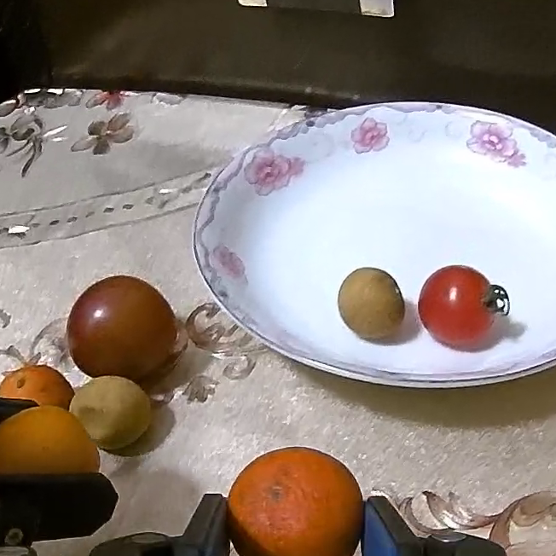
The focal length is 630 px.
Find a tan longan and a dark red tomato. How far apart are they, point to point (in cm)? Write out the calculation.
Tan longan: pixel (370, 303), depth ≈ 22.4 cm
Dark red tomato: pixel (123, 326), depth ≈ 21.9 cm
Difference in the image plane ≈ 8.8 cm
Depth difference = 22.4 − 21.9 = 0.5 cm
Distance = √(difference in the image plane² + depth difference²) = √(8.8² + 0.5²) = 8.8 cm
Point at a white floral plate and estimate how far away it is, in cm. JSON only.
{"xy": [293, 200], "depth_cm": 29.1}
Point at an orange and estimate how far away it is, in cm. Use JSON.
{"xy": [37, 443], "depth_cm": 15.8}
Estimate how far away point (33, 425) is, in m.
0.16
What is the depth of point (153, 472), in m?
0.22
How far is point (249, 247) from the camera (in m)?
0.27
